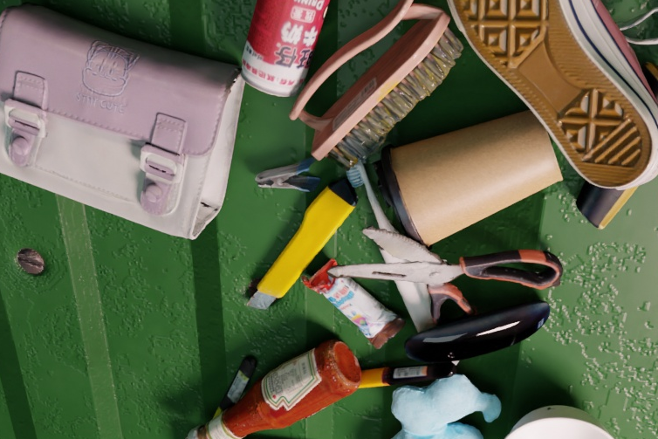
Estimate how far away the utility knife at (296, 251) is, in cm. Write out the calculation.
Opposite edges: (350, 182), (251, 307)
True span parallel to the image plane ≈ 14.8 cm
Span in pixels = √((350 − 251)² + (307 − 182)²) = 159 px
Focal length ≈ 800 px
Depth = focal length × true span ÷ span in pixels = 800 × 14.8 ÷ 159 = 74.5 cm
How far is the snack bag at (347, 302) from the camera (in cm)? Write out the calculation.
Opposite edges: (318, 269), (393, 337)
True span parallel to the image plane ≈ 9.5 cm
Span in pixels = √((393 − 318)² + (337 − 269)²) = 101 px
Depth = focal length × true span ÷ span in pixels = 800 × 9.5 ÷ 101 = 75.2 cm
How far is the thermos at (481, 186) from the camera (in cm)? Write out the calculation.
Opposite edges: (391, 206), (546, 130)
True span parallel to the image plane ≈ 13.8 cm
Span in pixels = √((546 − 391)² + (206 − 130)²) = 173 px
Depth = focal length × true span ÷ span in pixels = 800 × 13.8 ÷ 173 = 63.8 cm
